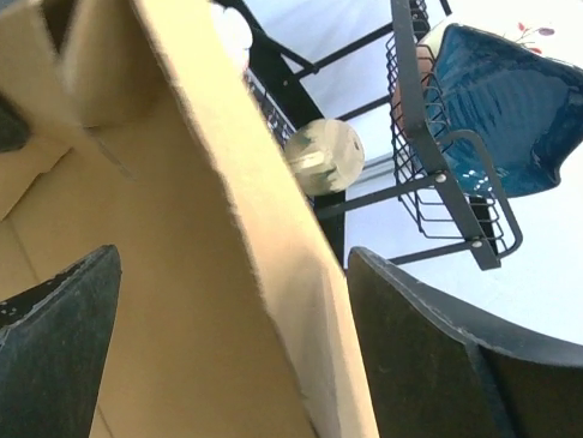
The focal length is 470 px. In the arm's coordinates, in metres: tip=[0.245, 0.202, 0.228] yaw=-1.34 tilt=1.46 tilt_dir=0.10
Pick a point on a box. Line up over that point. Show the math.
Box: pixel (154, 161)
Going straight down, the gripper lands at: (231, 258)
Gap right in the image ≈ -0.008 m
Gap up in the image ≈ 0.049 m
Image right, in the arm's axes = (cos(yaw), sin(yaw)) = (cos(-1.34), sin(-1.34)) = (0.229, -0.973)
Image up, in the arm's axes = (-sin(yaw), cos(yaw)) = (0.973, 0.229)
Move = gap right × image right + gap up × image up = -0.008 × (0.229, -0.973) + 0.049 × (0.973, 0.229) = (0.046, 0.019) m
New position = tip + move = (0.245, 0.202) + (0.046, 0.019) = (0.291, 0.221) m
Distance to move = √(0.046² + 0.019²) = 0.050 m
Lined up to begin with (within 0.02 m)? 0.050 ≥ 0.02, so no
